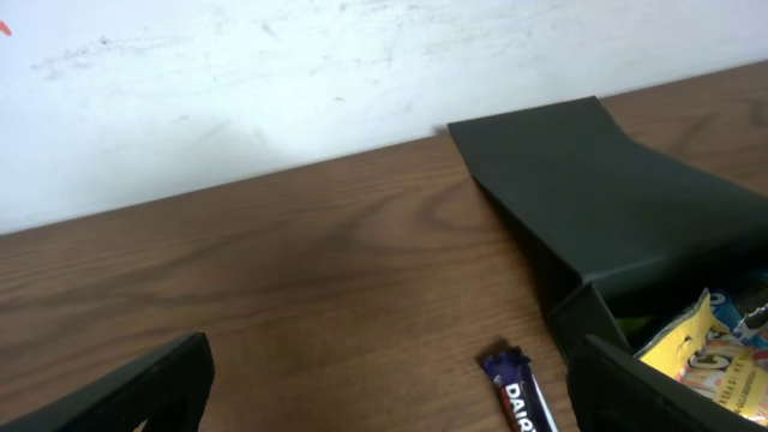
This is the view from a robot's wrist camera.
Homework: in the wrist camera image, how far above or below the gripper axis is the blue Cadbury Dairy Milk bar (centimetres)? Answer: down by 16.1
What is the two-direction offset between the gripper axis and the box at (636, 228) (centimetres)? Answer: right by 20.2, down by 7.4
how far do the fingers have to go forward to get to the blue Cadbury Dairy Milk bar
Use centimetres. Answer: 14.6
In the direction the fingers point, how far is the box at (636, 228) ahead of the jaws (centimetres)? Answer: 20.7
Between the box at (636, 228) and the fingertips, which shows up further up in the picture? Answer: the box at (636, 228)
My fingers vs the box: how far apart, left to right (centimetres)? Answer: right by 20.2
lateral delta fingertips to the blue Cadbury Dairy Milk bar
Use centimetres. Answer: right by 9.1
